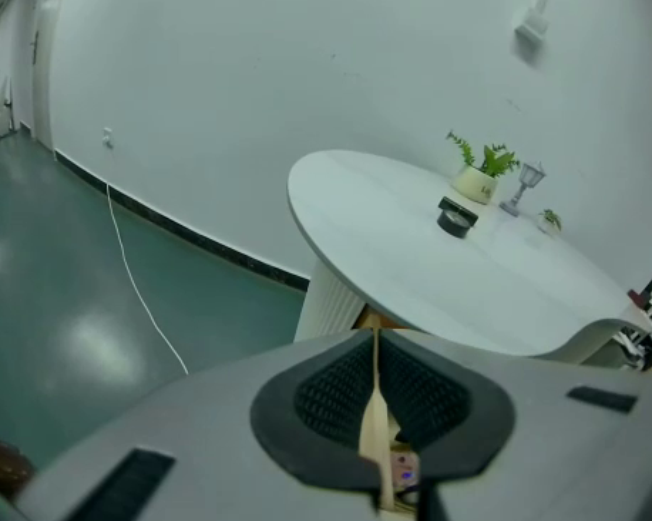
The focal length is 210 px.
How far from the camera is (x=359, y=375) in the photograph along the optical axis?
0.313 ft

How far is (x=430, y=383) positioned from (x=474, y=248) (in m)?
0.266

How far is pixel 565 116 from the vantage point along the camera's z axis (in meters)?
0.327

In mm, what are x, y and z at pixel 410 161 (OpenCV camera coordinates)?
(263, -315, 598)

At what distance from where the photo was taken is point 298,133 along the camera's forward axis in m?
0.647

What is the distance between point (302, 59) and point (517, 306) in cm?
80.7

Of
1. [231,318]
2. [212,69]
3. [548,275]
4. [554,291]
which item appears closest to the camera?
[554,291]

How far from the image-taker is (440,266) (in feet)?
0.666

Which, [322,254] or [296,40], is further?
[296,40]

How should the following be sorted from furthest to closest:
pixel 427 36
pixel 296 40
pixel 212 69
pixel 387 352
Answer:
pixel 212 69 → pixel 296 40 → pixel 427 36 → pixel 387 352

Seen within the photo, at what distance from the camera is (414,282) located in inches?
6.93

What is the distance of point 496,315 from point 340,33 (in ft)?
2.560

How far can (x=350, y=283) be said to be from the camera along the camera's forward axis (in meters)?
0.162

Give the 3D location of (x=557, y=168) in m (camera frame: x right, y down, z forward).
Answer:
(0.804, -0.300, 0.436)

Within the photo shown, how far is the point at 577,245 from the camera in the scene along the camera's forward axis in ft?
1.818

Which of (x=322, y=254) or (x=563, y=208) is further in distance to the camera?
(x=563, y=208)

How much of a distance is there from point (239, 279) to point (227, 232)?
0.780 feet

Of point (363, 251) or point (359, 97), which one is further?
point (359, 97)

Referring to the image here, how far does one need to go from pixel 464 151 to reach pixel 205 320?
1.131m

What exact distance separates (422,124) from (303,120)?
0.383 metres

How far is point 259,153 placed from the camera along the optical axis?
726mm

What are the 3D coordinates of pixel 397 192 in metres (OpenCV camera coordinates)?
(0.122, -0.116, 0.342)

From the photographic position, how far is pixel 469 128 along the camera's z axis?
48.2 centimetres
